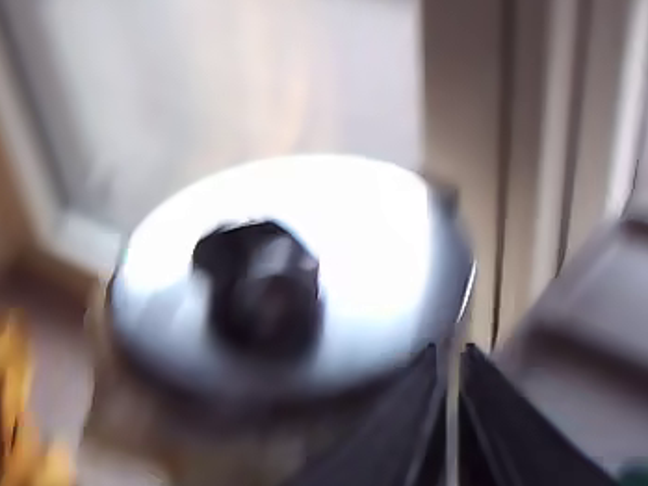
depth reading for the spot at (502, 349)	60 cm.
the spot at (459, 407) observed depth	12 cm.
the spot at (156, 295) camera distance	72 cm.
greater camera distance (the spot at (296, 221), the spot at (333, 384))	The spot at (296, 221).
